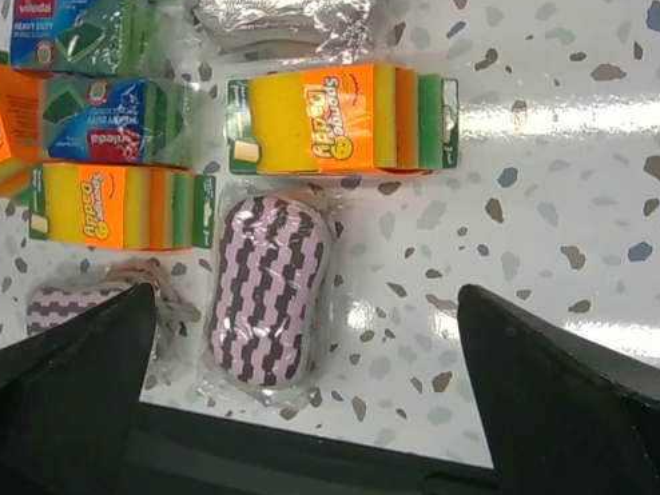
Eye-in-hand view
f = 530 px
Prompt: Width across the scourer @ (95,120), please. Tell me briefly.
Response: It measures about 0.07 m.

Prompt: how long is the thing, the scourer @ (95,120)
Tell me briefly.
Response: Roughly 0.13 m at its longest.

